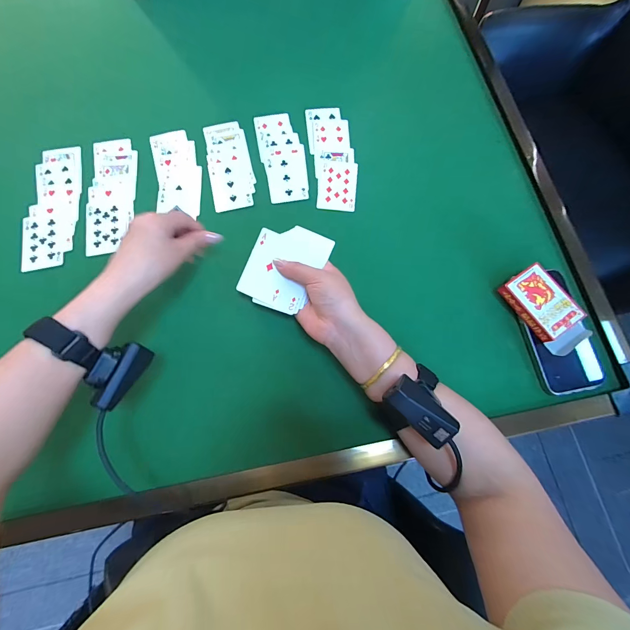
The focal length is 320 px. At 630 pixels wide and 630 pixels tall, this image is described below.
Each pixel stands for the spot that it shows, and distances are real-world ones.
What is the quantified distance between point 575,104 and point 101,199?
1389 mm

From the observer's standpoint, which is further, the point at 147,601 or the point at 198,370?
the point at 198,370

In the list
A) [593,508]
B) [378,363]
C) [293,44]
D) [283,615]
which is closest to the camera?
[283,615]

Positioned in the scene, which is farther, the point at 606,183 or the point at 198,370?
the point at 606,183

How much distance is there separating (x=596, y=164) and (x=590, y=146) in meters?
0.069

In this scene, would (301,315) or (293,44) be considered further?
(293,44)

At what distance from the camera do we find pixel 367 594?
193 mm

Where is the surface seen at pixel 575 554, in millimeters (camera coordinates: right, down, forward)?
(204, 188, 247)

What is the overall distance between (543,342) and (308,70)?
0.572 m

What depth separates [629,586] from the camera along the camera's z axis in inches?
41.20

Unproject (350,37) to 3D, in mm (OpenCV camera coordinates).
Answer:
(64, -495, 563)

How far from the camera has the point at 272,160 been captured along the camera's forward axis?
1.627ft

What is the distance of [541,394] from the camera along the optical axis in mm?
410

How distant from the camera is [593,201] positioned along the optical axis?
102.9 cm

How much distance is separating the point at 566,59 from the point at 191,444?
115.5cm

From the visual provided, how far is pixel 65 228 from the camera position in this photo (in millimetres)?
464

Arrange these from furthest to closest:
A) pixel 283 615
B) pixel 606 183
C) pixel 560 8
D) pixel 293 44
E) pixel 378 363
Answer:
pixel 606 183
pixel 560 8
pixel 293 44
pixel 378 363
pixel 283 615

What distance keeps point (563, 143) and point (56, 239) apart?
1473 millimetres

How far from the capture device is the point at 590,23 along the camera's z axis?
720 millimetres

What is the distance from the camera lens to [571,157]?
1080mm

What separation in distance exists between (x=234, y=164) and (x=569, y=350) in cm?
53.4

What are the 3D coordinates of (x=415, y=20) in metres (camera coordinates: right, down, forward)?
(0.180, -0.530, 0.567)

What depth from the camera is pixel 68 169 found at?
490 millimetres
